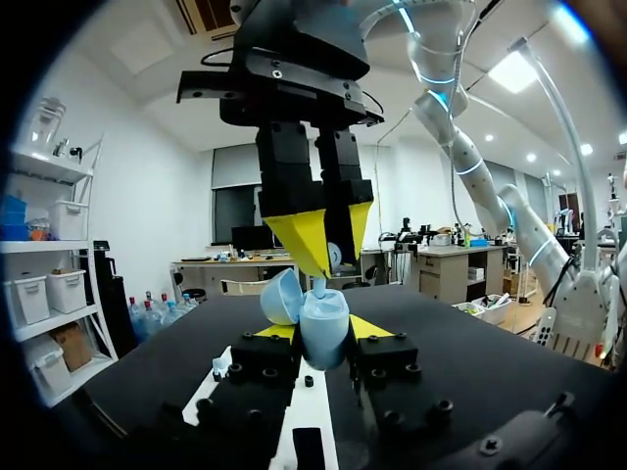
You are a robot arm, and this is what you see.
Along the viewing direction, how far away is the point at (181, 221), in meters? Approximately 2.372 meters
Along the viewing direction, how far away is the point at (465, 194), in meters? Approximately 2.911 meters
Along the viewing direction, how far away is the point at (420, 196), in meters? Approximately 2.847 meters
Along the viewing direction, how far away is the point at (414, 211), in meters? Approximately 2.839 meters
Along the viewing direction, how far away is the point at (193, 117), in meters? Approximately 1.791 meters
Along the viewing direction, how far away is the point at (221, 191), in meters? Approximately 2.991 meters
